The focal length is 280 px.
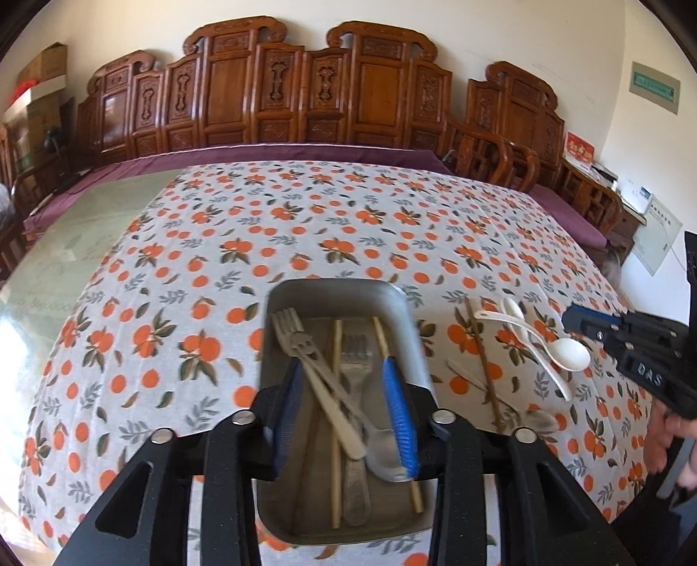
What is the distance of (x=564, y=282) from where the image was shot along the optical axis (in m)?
0.398

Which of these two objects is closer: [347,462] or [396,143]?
[347,462]

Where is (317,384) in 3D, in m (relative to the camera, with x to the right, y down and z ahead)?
(-0.025, 0.084, 0.219)

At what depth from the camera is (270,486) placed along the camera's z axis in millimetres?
158

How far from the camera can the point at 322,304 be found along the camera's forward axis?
26.8cm

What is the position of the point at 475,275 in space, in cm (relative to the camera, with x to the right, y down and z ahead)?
(18.2, -1.2, 37.1)

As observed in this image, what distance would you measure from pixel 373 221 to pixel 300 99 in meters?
0.986

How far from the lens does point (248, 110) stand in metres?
1.046

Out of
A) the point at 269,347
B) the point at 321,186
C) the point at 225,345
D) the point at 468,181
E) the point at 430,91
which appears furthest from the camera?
the point at 430,91

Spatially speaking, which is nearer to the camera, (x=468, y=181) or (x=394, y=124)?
(x=468, y=181)

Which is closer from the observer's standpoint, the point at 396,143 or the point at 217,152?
the point at 217,152

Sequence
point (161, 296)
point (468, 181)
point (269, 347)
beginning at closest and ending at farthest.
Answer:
point (269, 347) < point (161, 296) < point (468, 181)

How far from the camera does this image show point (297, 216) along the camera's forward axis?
430 mm

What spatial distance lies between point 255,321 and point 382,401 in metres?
0.148

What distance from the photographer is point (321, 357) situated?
240mm

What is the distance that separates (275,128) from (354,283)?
1160 mm

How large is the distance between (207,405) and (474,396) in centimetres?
24.6

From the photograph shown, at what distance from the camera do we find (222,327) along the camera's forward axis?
0.262m

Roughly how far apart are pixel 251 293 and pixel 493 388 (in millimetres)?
280

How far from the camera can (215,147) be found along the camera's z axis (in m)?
1.099

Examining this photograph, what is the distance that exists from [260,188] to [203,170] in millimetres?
215

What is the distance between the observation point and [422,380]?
0.641 feet

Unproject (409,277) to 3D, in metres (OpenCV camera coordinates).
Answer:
(0.078, -0.008, 0.350)
